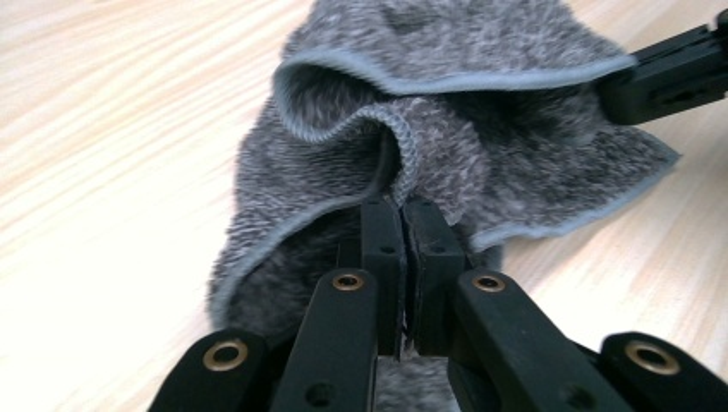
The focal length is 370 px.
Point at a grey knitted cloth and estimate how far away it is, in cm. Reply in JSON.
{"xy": [433, 103], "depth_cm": 11.3}
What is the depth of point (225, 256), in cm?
11.9
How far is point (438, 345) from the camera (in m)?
0.079
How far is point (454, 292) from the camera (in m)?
0.074
